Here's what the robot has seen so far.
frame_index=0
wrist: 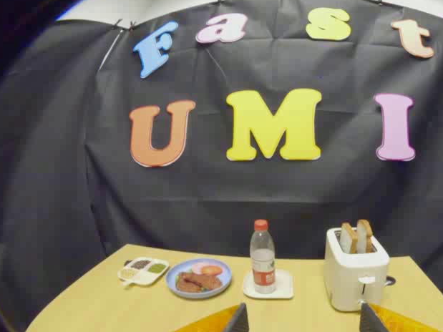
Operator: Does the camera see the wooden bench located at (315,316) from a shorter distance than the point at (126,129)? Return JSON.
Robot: {"value": true}
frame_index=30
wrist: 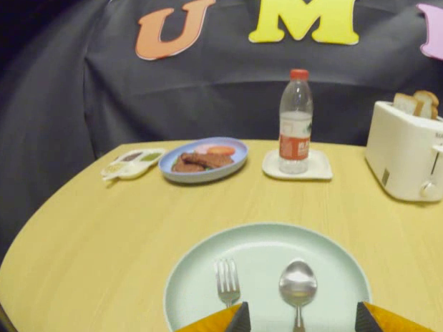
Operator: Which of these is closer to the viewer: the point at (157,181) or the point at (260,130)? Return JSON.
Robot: {"value": "point at (157,181)"}
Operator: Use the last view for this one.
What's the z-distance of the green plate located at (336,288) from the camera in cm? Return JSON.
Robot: {"value_cm": 17.8}
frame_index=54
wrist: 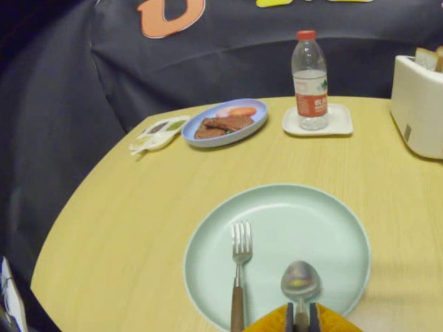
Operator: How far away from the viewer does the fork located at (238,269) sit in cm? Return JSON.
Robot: {"value_cm": 22.5}
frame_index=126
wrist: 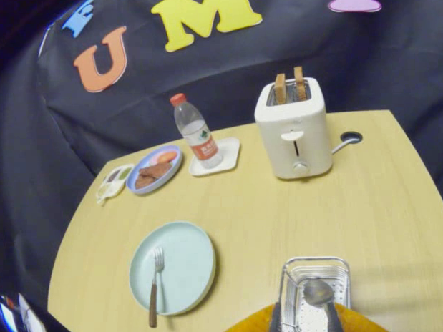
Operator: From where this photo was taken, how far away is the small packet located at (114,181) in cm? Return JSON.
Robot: {"value_cm": 75.9}
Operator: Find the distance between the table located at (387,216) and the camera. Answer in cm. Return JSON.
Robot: {"value_cm": 29.8}
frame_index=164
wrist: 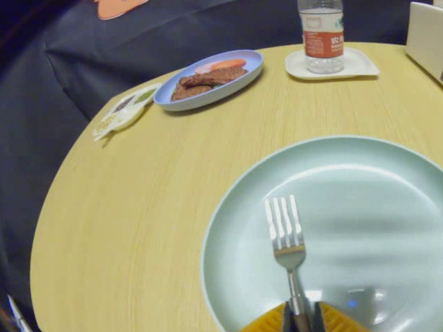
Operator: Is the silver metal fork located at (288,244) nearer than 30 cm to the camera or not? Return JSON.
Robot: {"value": true}
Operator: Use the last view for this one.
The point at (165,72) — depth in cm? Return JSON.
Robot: {"value_cm": 68.7}
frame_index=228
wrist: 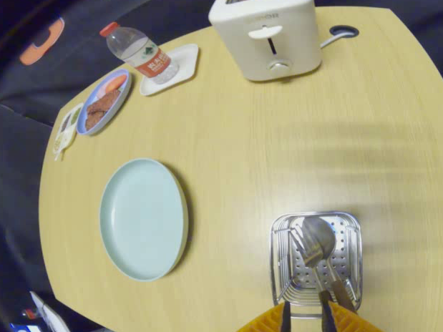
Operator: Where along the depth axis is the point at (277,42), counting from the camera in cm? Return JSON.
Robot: {"value_cm": 24.9}
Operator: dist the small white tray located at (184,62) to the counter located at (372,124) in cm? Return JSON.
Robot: {"value_cm": 38.5}
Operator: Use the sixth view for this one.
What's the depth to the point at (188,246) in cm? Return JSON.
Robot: {"value_cm": 31.9}
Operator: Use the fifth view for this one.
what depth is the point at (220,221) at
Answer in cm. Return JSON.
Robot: {"value_cm": 17.1}
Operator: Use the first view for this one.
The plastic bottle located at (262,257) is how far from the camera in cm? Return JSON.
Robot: {"value_cm": 50.2}
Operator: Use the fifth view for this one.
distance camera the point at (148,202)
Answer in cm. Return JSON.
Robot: {"value_cm": 25.9}
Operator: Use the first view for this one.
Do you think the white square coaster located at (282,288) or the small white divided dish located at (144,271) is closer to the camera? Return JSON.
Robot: {"value": "white square coaster"}
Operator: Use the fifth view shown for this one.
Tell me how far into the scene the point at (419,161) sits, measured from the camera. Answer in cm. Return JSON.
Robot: {"value_cm": 13.7}
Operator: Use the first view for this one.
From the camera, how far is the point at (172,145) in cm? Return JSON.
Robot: {"value_cm": 92.4}
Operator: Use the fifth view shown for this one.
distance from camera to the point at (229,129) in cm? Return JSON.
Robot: {"value_cm": 28.7}
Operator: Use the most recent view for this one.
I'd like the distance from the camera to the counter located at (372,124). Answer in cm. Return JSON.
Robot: {"value_cm": 25.7}
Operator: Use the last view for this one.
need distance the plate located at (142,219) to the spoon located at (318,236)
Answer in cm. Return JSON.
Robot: {"value_cm": 27.8}
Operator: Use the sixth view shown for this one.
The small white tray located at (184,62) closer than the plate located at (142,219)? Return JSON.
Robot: {"value": false}
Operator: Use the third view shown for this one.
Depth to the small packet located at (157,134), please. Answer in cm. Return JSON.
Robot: {"value_cm": 60.2}
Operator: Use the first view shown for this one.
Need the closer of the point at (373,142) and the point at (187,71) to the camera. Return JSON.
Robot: {"value": "point at (373,142)"}
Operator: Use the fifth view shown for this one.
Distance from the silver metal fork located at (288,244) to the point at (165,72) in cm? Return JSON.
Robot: {"value_cm": 72.5}
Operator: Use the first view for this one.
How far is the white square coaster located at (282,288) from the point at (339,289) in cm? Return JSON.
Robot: {"value_cm": 18.0}
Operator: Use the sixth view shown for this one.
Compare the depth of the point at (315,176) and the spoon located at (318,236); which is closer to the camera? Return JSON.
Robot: {"value": "spoon located at (318,236)"}
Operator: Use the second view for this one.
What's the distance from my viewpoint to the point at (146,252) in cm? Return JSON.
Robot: {"value_cm": 29.3}
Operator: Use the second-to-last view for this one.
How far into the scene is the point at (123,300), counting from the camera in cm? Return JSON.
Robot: {"value_cm": 19.1}
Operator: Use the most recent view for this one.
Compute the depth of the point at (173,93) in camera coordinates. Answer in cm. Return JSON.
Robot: {"value_cm": 42.2}
